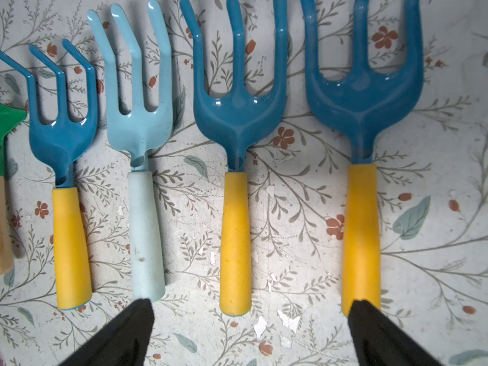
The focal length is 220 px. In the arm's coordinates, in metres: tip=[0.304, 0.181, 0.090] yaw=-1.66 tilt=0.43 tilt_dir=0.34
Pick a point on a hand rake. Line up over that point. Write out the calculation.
Hand rake: at (235, 119)
Going straight down, the gripper lands at: (274, 247)
Error right in the picture: about -0.030 m
Error up in the picture: about 0.095 m
Picture right, in the arm's axes = (cos(yaw), sin(yaw)) = (cos(-1.66), sin(-1.66)) = (-0.089, -0.996)
Picture up, in the arm's axes = (-sin(yaw), cos(yaw)) = (0.996, -0.089)
Move = error right * picture right + error up * picture up = -0.030 * (-0.089, -0.996) + 0.095 * (0.996, -0.089) = (0.097, 0.021) m
Goal = tip + move = (0.304, 0.181) + (0.097, 0.021) = (0.401, 0.202) m
Length of the move = sqrt(0.097^2 + 0.021^2) = 0.099 m
Lined up to begin with (within 0.02 m)? 0.099 >= 0.02, so no
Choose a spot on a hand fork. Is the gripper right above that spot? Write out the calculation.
Hand fork: at (359, 104)
Going straight down, the gripper lands at: (274, 247)
Error right in the picture: about 0.058 m
Error up in the picture: about 0.101 m
Picture right, in the arm's axes = (cos(yaw), sin(yaw)) = (cos(-1.66), sin(-1.66)) = (-0.089, -0.996)
Picture up, in the arm's axes = (-sin(yaw), cos(yaw)) = (0.996, -0.089)
Move = error right * picture right + error up * picture up = 0.058 * (-0.089, -0.996) + 0.101 * (0.996, -0.089) = (0.095, -0.067) m
Goal = tip + move = (0.304, 0.181) + (0.095, -0.067) = (0.399, 0.114) m
Length of the move = sqrt(0.095^2 + (-0.067)^2) = 0.116 m
Lined up (within 0.02 m)? 0.116 >= 0.02, so no
